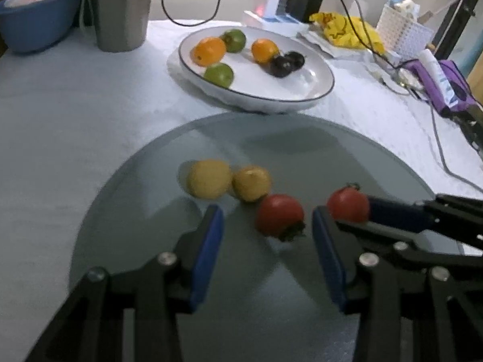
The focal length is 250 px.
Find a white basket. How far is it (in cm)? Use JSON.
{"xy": [402, 35], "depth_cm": 40.8}
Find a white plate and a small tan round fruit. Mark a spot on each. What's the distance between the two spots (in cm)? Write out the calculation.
White plate: pixel (252, 77), depth ≈ 26.7 cm
Small tan round fruit: pixel (210, 177), depth ≈ 14.1 cm
Difference across the image ≈ 9.9 cm
Depth difference = 26.7 - 14.1 = 12.6 cm
Straight-line distance = √(difference across the image² + depth difference²) = √(9.9² + 12.6²) = 16.0 cm
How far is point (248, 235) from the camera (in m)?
0.145
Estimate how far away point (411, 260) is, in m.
0.091
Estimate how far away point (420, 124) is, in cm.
31.3
